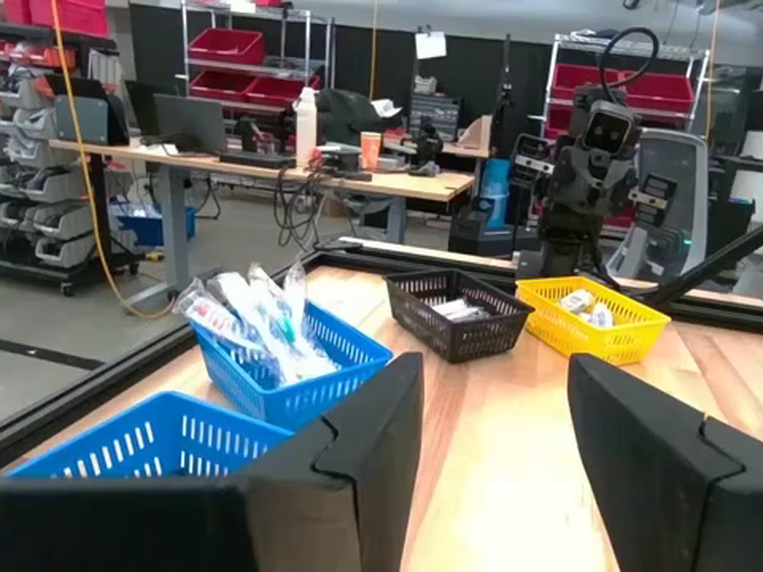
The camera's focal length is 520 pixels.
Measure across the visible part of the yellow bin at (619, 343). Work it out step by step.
Physical span ≈ 16.3 cm
Edges: (519, 289), (648, 351)
Apparent span = √((648 - 519)² + (351 - 289)²) = 143 px
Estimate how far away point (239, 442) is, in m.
0.32
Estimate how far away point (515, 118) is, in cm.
454.0
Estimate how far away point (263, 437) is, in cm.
31.1
